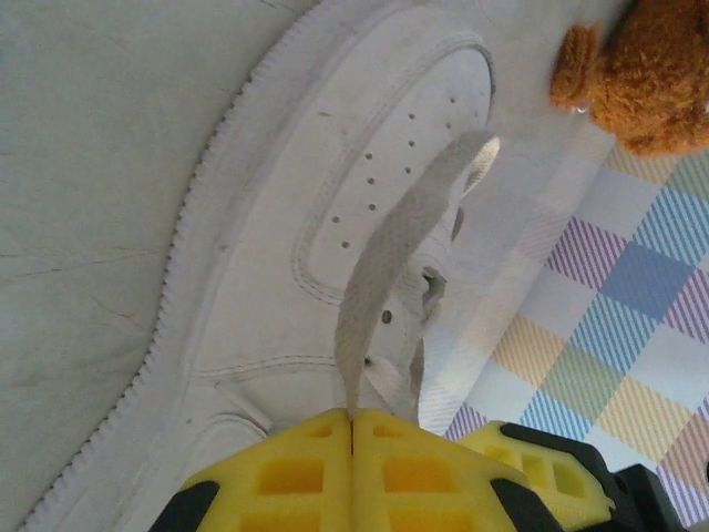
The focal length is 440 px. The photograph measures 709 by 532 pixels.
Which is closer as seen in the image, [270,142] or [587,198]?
[270,142]

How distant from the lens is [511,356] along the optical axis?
2.318 feet

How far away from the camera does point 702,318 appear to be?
23.05 inches

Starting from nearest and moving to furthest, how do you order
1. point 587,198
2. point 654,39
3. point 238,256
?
1. point 238,256
2. point 654,39
3. point 587,198

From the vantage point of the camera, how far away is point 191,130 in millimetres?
130

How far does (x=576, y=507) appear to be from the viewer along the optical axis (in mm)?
132

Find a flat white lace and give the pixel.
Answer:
(382, 267)

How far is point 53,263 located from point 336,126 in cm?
8.6

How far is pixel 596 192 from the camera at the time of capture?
2.188ft

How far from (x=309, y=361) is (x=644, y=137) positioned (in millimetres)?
391

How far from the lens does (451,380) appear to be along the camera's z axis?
0.543 meters

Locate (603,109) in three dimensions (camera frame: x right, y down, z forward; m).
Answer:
(0.217, -0.135, 0.367)

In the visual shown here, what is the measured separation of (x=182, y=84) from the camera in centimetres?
12.1

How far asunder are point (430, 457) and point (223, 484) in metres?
0.032

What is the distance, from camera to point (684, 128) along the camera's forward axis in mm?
336

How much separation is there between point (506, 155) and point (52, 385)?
1.006ft

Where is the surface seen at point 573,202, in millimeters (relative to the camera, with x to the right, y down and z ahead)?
(298, -86, 572)

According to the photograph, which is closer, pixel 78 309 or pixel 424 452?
pixel 424 452
